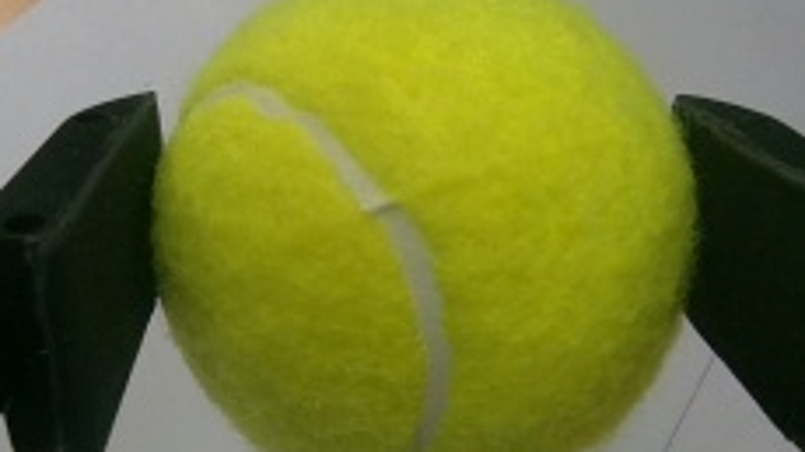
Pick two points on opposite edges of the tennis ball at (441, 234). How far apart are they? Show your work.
Physical span: about 6.7 cm
Opposite edges: (157, 178), (682, 283)
Span in the image = sqrt((682 - 157)^2 + (283 - 178)^2) = 535 px
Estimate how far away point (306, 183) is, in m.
0.082
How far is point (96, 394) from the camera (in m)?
0.085
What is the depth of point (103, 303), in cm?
8.7
